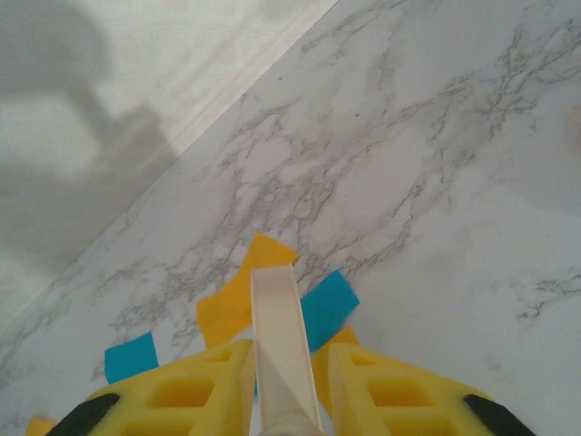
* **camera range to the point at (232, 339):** 0.296 m
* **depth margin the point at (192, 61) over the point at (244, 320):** 0.061 m
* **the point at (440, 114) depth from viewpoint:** 0.274 m
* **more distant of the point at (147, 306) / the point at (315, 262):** the point at (147, 306)
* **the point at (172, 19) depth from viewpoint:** 0.322 m
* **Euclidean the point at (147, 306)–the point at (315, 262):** 0.192 m
